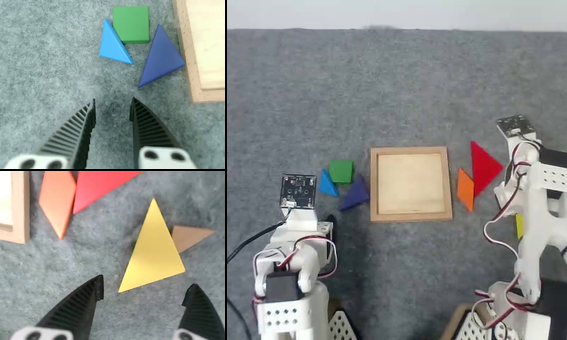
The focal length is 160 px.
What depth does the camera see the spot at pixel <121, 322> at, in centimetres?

19.0

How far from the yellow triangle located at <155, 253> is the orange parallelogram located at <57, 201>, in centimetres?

9.5

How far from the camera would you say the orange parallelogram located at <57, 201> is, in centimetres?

13.4

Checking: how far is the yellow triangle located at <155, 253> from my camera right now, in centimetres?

14.0

